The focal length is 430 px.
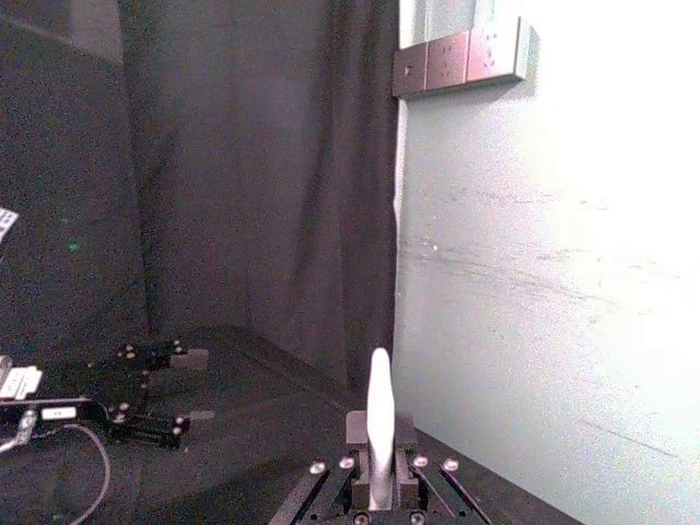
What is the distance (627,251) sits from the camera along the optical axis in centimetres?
60.9

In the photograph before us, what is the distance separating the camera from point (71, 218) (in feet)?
2.307

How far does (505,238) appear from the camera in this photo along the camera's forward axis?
0.747 m

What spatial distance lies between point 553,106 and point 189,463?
69.9 cm

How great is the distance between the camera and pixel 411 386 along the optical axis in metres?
0.938

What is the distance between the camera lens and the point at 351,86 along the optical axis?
0.857m

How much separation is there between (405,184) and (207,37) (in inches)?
18.15

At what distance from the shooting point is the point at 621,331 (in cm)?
62.2

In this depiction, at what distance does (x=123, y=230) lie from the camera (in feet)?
2.455

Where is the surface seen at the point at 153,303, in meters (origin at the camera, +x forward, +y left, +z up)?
(0.807, 0.368, -0.075)

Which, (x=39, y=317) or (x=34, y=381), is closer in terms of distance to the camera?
(x=34, y=381)

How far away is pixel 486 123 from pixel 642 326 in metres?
0.408

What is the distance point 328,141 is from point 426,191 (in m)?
0.221

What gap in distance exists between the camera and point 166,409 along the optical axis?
1.802 feet

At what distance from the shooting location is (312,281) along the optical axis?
3.014ft

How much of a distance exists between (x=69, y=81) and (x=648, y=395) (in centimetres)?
98.0

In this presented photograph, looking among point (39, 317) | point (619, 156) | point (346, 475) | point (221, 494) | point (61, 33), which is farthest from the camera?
point (39, 317)

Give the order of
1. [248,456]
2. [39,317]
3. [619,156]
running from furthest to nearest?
1. [39,317]
2. [619,156]
3. [248,456]

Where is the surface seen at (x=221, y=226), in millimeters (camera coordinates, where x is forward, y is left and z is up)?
(833, 247, 71)

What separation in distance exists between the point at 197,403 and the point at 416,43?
75.2 centimetres

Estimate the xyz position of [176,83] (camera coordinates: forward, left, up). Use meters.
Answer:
(0.739, 0.298, 0.311)

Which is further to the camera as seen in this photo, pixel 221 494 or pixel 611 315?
pixel 611 315

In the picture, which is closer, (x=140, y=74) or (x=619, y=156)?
(x=619, y=156)
